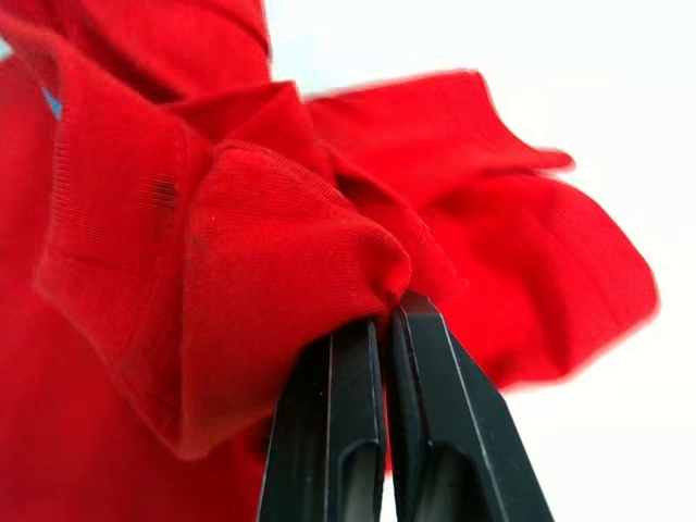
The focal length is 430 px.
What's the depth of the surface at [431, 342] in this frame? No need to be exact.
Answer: About 3in
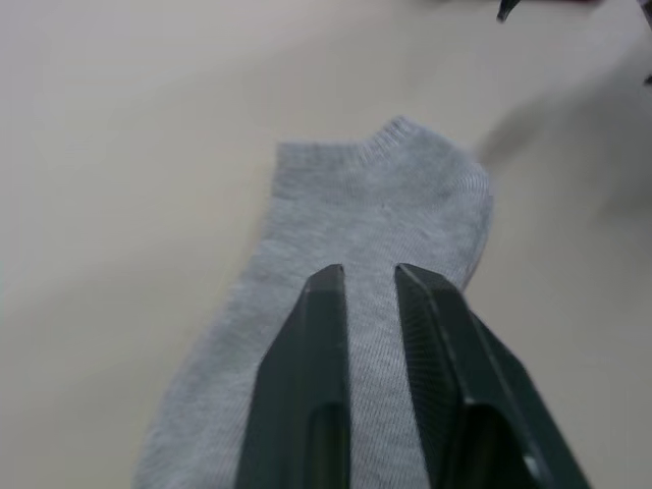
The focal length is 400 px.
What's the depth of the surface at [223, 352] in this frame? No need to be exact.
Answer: About 5in
